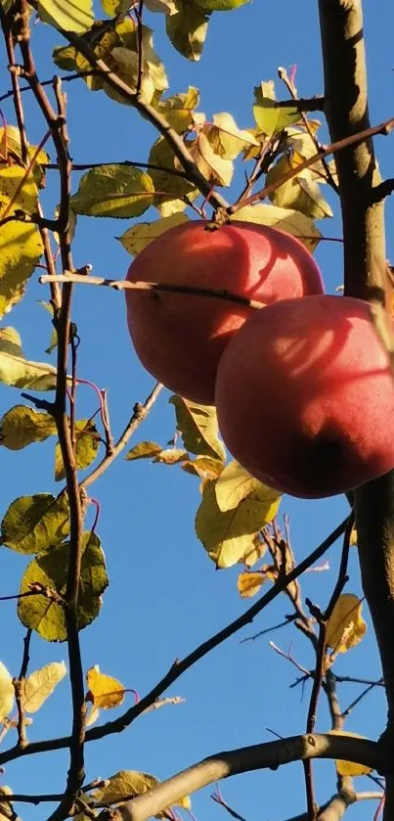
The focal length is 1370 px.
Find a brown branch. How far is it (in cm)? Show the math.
Position in the image: (61, 423)
Opposite edges: (25, 0), (72, 804)
Apparent size = √((72 - 25)² + (804 - 0)²) = 805 px
Actual size ≈ 33.2 cm
Distance = focal length × actual size / apparent size = 1370 × 33.2 / 805 = 56.5 cm
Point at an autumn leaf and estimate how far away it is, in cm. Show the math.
Position in the image: (345, 623)
Opposite edges: (339, 652), (352, 593)
Apparent size = √((352 - 339)² + (652 - 593)²) = 60 px
Actual size ≈ 3.2 cm
Distance = focal length × actual size / apparent size = 1370 × 3.2 / 60 = 73.1 cm
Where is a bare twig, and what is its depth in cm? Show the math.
Position in the image: (154, 287)
Opposite edges: (43, 275), (264, 304)
Apparent size = √((264 - 43)² + (304 - 275)²) = 223 px
Actual size ≈ 8.0 cm
Distance = focal length × actual size / apparent size = 1370 × 8.0 / 223 = 49.1 cm
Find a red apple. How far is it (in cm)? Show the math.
Position in the image: (209, 320)
Opposite edges: (139, 357), (282, 232)
Apparent size = √((282 - 139)² + (357 - 232)²) = 190 px
Actual size ≈ 7.6 cm
Distance = focal length × actual size / apparent size = 1370 × 7.6 / 190 = 54.8 cm
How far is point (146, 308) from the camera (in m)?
0.550
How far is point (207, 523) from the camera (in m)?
0.682
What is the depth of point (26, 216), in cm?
58.1
